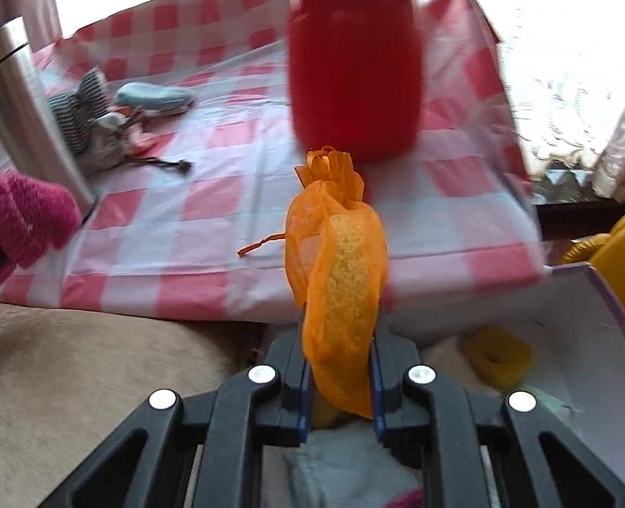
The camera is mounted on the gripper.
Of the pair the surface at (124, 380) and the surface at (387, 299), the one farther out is the surface at (387, 299).
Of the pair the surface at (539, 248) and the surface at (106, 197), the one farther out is the surface at (106, 197).
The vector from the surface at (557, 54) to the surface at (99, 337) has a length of 104.2 cm.
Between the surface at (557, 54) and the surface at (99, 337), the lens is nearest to the surface at (99, 337).
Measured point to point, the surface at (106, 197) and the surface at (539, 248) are 41.8 cm apart.
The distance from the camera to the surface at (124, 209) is 29.1 cm.
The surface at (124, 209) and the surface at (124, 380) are 19.4 cm apart.
